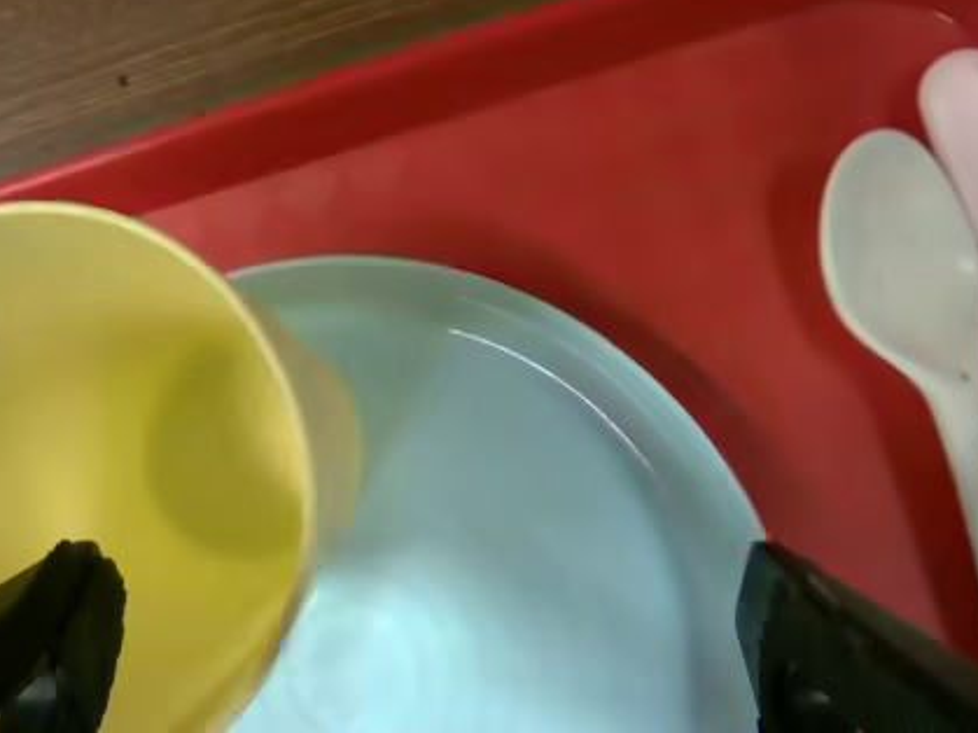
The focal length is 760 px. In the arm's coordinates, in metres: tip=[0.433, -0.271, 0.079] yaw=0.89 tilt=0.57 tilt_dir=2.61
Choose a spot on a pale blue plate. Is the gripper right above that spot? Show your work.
Pale blue plate: pixel (500, 524)
Going straight down, the gripper lands at: (457, 497)
Error right in the picture ≈ 0.010 m
Error up in the picture ≈ -0.006 m
Picture right, in the arm's axes = (cos(yaw), sin(yaw)) = (cos(0.89), sin(0.89)) = (0.629, 0.777)
Picture up, in the arm's axes = (-sin(yaw), cos(yaw)) = (-0.777, 0.629)
Move = error right × picture right + error up × picture up = 0.010 × (0.629, 0.777) + (-0.006) × (-0.777, 0.629) = (0.011, 0.004) m
Goal = tip + move = (0.433, -0.271) + (0.011, 0.004) = (0.444, -0.267) m
Distance to move = √(0.011² + 0.004²) = 0.012 m
Lined up (within 0.02 m)? 0.012 < 0.02, so yes
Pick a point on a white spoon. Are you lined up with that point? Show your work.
White spoon: pixel (920, 337)
Going straight down, the gripper lands at: (457, 497)
Error right in the picture ≈ 0.099 m
Error up in the picture ≈ 0.037 m
Picture right, in the arm's axes = (cos(yaw), sin(yaw)) = (cos(0.89), sin(0.89)) = (0.629, 0.777)
Picture up, in the arm's axes = (-sin(yaw), cos(yaw)) = (-0.777, 0.629)
Move = error right × picture right + error up × picture up = 0.099 × (0.629, 0.777) + 0.037 × (-0.777, 0.629) = (0.034, 0.100) m
Goal = tip + move = (0.433, -0.271) + (0.034, 0.100) = (0.467, -0.171) m
Distance to move = √(0.034² + 0.100²) = 0.106 m
Lined up (within 0.02 m)? 0.106 ≥ 0.02, so no
